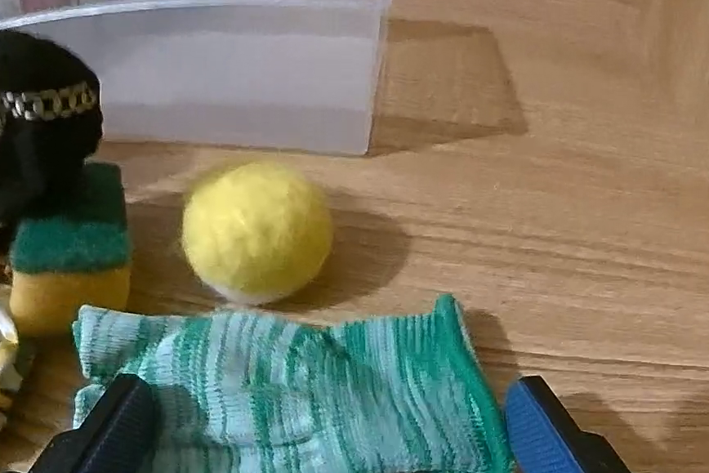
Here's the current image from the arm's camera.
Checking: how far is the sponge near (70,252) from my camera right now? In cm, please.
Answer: 13.4 cm
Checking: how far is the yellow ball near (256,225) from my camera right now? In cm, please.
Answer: 14.3 cm
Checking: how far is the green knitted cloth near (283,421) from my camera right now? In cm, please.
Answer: 11.0 cm
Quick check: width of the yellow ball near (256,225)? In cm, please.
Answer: 4.6 cm
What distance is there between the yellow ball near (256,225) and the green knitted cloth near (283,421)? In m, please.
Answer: 0.057 m
